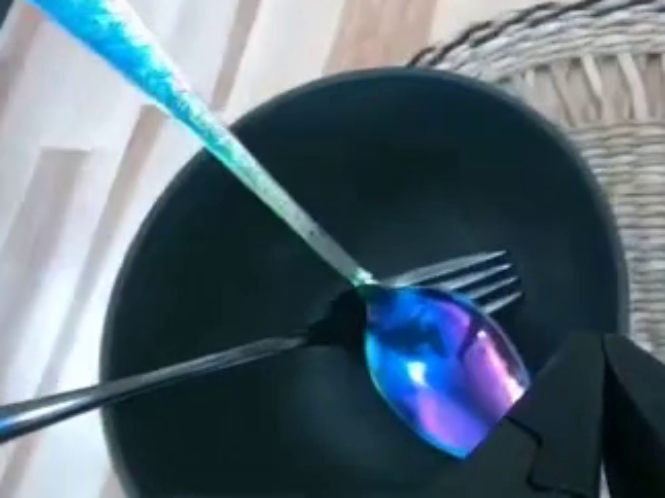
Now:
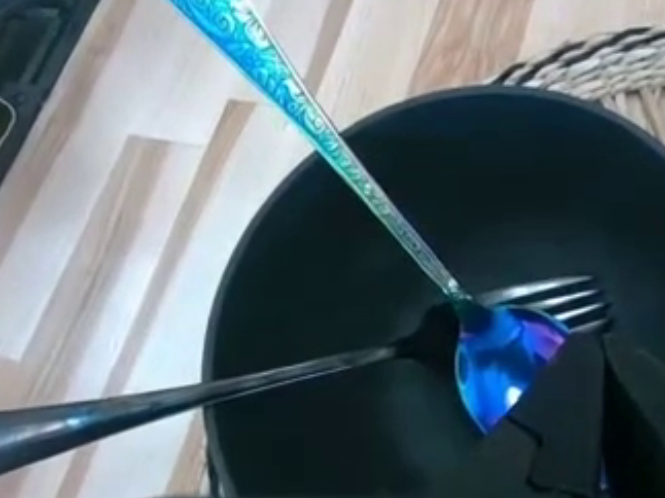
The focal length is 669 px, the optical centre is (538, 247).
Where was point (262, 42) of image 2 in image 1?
[138, 41]
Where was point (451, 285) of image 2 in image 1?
[355, 270]
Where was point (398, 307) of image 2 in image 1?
[306, 296]
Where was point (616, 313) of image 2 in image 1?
[525, 286]
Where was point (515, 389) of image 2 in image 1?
[427, 370]
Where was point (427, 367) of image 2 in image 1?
[338, 353]
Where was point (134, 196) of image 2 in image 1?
[53, 209]
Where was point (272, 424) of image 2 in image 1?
[177, 421]
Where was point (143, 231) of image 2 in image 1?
[63, 243]
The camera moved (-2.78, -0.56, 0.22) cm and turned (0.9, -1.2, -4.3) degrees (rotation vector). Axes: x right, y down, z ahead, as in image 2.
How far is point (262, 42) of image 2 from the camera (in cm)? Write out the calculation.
Match in image 1: (138, 41)
Lens distortion: small
With the camera's turn undone = (138, 41) rotated by (-0.9, 1.2, 4.3) degrees = (175, 26)
Parallax in x = 175 − 262 = -87 px
Pixels from centre = 175 − 538 = -363 px
Depth = (focal length × move right − pixels from centre × move ahead) / parallax = (669 × (-2.78) − (-363) × 0.22) / (-87) = (-1859.82 − (-79.86)) / (-87) = -1779.96 / (-87) = 20.5 cm
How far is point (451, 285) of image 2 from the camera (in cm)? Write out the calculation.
Match in image 1: (355, 270)
Lens distortion: small
With the camera's turn undone = (355, 270) rotated by (-0.9, 1.2, 4.3) degrees = (368, 267)
Parallax in x = 368 − 451 = -83 px
Pixels from centre = 368 − 538 = -170 px
Depth = (focal length × move right − pixels from centre × move ahead) / parallax = (669 × (-2.78) − (-170) × 0.22) / (-83) = (-1859.82 − (-37.4)) / (-83) = -1822.42 / (-83) = 22.0 cm
